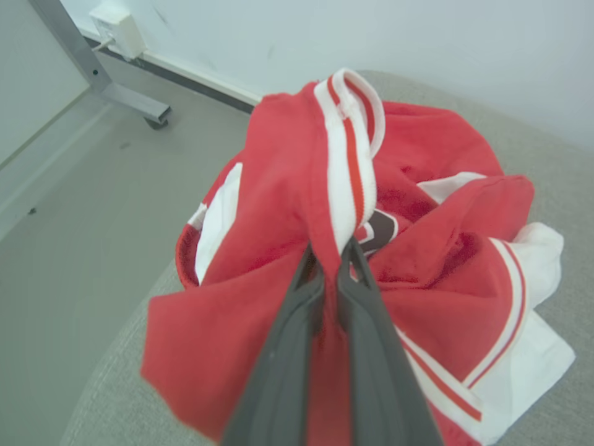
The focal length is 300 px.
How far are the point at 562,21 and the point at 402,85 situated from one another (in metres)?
0.206

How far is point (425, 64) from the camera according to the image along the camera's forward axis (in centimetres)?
42.6

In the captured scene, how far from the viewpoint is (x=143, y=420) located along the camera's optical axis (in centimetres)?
20.6

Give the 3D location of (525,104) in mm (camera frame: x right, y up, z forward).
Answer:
(325, 170, 398)

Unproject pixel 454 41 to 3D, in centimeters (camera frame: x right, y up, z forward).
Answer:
(21.0, 24.2, 38.6)

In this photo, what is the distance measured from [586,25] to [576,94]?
87 mm

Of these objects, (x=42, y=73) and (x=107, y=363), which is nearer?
(x=107, y=363)

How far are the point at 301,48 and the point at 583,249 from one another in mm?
473

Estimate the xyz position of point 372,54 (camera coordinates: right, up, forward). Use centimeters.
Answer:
(11.4, 25.3, 45.1)

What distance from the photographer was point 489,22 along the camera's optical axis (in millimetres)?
351

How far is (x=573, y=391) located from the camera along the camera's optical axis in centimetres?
17.6

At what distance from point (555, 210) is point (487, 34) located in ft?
0.827

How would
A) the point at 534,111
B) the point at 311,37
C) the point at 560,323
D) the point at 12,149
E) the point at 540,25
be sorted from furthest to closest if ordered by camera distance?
the point at 12,149, the point at 311,37, the point at 534,111, the point at 540,25, the point at 560,323

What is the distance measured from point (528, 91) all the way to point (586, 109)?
0.266 ft

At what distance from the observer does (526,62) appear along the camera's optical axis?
36.1 centimetres

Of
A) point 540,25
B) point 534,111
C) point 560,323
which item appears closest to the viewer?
point 560,323

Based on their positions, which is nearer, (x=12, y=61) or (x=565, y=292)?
(x=565, y=292)

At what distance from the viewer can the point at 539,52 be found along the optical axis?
1.138 feet

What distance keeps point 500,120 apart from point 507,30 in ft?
0.415

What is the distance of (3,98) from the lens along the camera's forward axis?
59.7 cm

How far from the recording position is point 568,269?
0.726 feet

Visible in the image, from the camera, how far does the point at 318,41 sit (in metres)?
0.476
